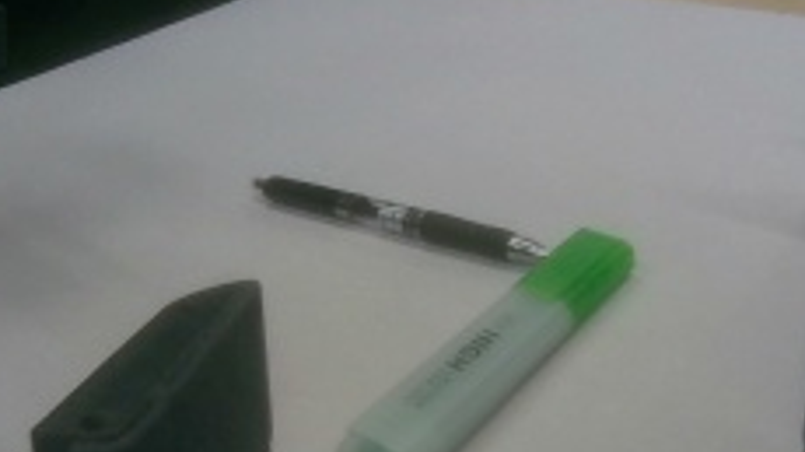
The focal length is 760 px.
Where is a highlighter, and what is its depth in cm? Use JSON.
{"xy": [411, 432], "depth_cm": 20.0}
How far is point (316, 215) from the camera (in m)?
0.326
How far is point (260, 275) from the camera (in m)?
0.295
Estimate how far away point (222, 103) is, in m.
0.439
